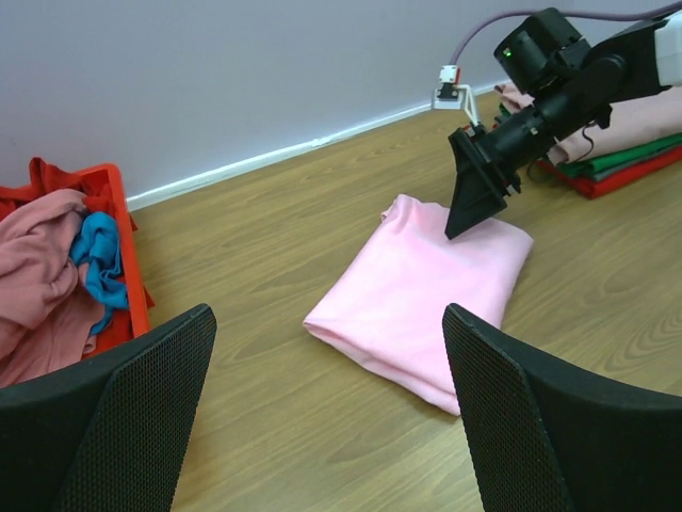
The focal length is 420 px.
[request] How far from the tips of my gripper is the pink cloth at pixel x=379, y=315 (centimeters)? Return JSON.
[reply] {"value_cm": 31.2}
